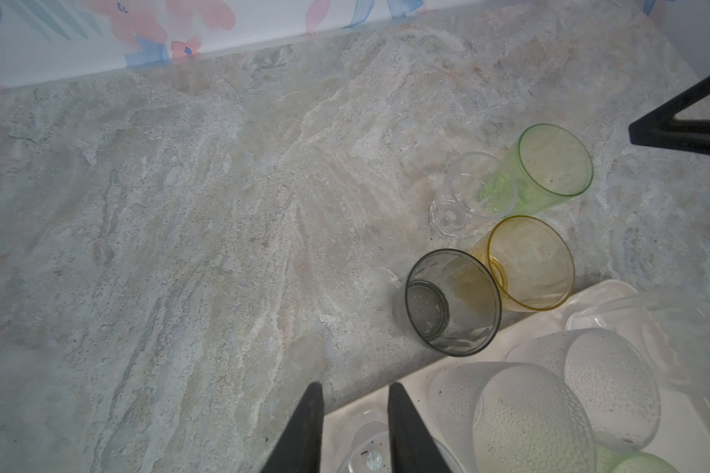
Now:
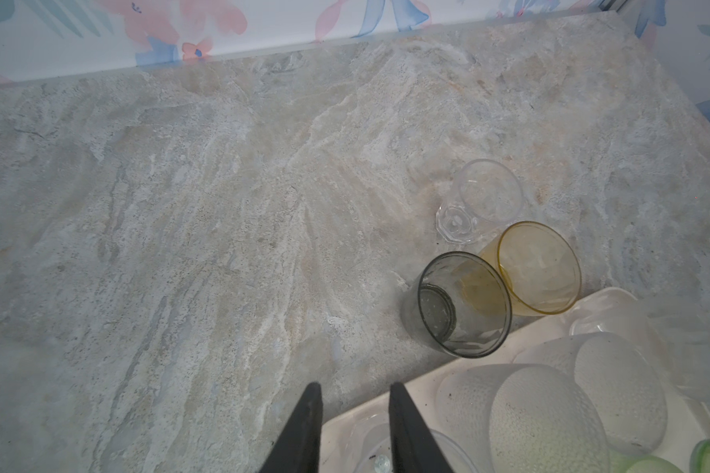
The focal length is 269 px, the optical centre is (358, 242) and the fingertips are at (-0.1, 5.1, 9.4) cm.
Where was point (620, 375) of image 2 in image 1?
[612, 372]
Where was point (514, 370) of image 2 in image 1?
[500, 369]
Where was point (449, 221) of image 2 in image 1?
[442, 216]
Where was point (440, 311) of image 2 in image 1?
[433, 307]
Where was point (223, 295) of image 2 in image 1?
[217, 295]
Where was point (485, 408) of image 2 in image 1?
[470, 407]
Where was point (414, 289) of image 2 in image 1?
[403, 287]
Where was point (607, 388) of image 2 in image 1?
[599, 385]
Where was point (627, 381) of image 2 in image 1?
[620, 377]
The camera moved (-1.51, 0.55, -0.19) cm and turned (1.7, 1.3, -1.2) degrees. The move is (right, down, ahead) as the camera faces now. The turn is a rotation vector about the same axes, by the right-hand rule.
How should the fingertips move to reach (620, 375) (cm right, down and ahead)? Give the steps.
Same point in image 1: (612, 372)
Lens distortion: small, but non-square pixels can throw off triangulation
Depth by eye ~ 19.6 cm
Right of the camera ~ 19.2 cm
Down from the camera ~ 9.1 cm
Offset = (right, down, depth) - fingertips = (19.2, 9.1, 19.6) - (-0.1, 5.1, 9.4) = (19.3, 4.0, 10.2) cm
Is that point where the fingertips would close? no
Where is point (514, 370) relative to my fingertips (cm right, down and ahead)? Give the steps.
Same point in image 1: (500, 369)
Lens distortion: small
Corrected for the turn = (500, 369) rotated by (-1.7, -1.3, 1.2) degrees = (492, 380)
Disparity in x = 492 - 514 = -22 px
Pixels from centre = 492 - 358 = 134 px
Depth = (focal length * move right - pixels from centre * move ahead) / disparity = (269 * (-1.51) - 134 * (-0.19)) / (-22) = (-406.19 - (-25.46)) / (-22) = -380.73 / (-22) = 17.3 cm
Right of the camera ~ 10.0 cm
Down from the camera ~ 7.7 cm
Offset = (right, down, depth) - fingertips = (10.0, 7.7, 17.3) - (-0.1, 5.1, 9.4) = (10.1, 2.6, 7.9) cm
Is that point where the fingertips would close? no
